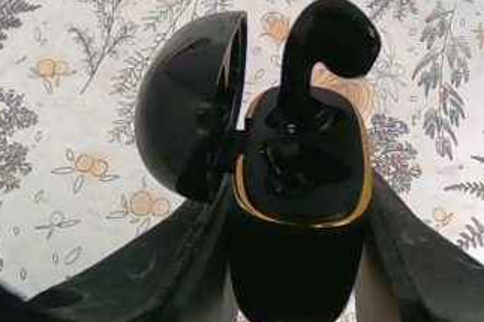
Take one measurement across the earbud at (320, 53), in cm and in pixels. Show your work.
Real size ≈ 2.2 cm
Edges: (281, 89), (363, 15)
Size in the image = √((363 − 281)² + (89 − 15)²) = 110 px
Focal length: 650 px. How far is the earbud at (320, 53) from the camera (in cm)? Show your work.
Depth = focal length × real size ÷ size in the image = 650 × 2.2 ÷ 110 = 13.0 cm
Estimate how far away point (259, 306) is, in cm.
10.4
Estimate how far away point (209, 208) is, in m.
0.110
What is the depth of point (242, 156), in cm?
11.0
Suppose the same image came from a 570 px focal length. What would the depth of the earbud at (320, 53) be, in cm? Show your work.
Depth = focal length × real size ÷ size in the image = 570 × 2.2 ÷ 110 = 11.4 cm
